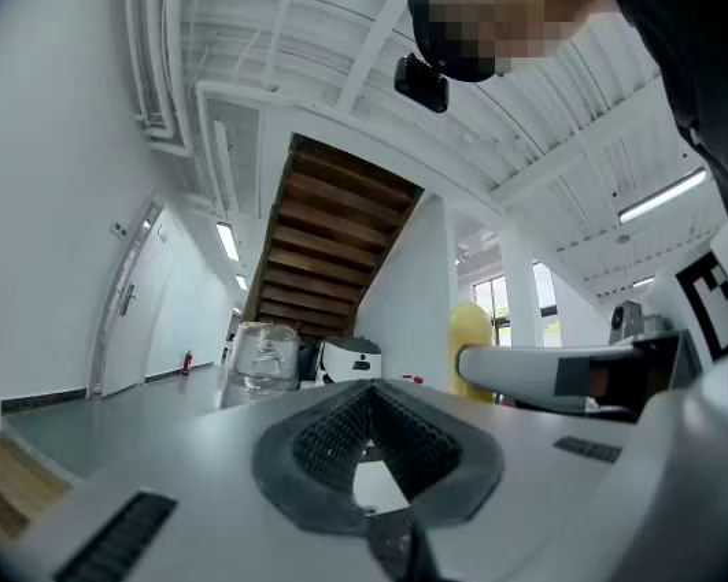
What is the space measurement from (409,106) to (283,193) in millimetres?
1251

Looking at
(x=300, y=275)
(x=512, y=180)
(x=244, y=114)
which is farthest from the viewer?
(x=300, y=275)

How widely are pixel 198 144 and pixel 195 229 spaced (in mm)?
1581

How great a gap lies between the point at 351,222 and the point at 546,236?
8.673 ft

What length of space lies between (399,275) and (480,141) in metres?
1.429

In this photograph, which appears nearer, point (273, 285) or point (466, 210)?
point (466, 210)

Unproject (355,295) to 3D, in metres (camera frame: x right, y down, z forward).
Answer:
(-0.103, 0.052, 2.583)

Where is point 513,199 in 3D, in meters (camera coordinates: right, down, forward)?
(1.472, -0.896, 1.656)

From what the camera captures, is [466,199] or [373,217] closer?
[466,199]

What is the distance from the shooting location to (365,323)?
2441 millimetres

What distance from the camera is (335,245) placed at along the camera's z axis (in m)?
2.121

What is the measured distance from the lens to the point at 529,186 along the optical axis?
1.454 m

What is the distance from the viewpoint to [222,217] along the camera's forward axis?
225.9 centimetres

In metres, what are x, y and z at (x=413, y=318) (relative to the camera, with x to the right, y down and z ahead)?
(0.410, 0.231, 1.690)

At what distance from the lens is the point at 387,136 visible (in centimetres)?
126.8

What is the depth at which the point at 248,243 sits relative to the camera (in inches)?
129.45

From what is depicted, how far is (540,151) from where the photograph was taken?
4.039ft

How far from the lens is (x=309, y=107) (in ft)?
3.457

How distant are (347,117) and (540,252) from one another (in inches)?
111.82

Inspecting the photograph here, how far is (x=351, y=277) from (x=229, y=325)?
3.421m

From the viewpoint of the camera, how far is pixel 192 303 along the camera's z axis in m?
3.017

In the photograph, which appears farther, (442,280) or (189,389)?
(189,389)

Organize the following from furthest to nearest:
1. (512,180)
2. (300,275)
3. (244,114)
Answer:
(300,275) → (512,180) → (244,114)
